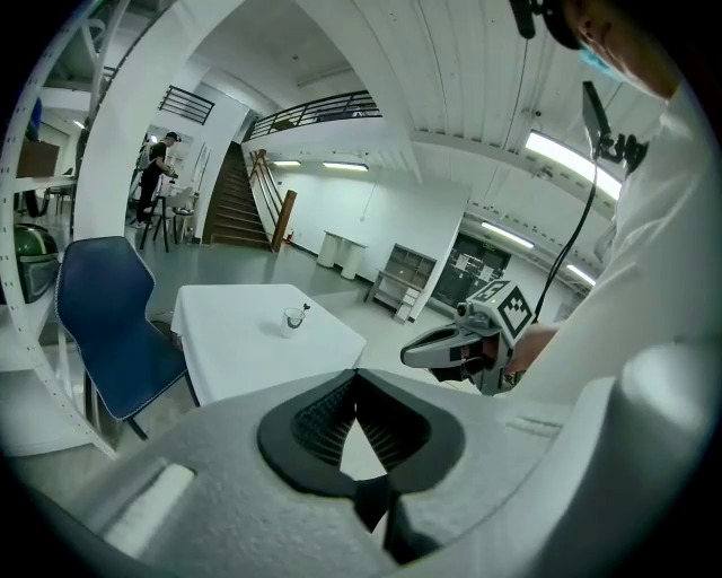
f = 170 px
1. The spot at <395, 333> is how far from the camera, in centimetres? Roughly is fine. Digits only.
255
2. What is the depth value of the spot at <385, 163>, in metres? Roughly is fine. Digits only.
3.18
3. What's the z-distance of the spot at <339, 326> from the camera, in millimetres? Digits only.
817
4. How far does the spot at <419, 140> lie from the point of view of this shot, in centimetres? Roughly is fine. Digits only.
188
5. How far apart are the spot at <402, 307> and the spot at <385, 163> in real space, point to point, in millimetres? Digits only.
3065
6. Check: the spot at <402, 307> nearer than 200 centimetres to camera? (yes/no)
No
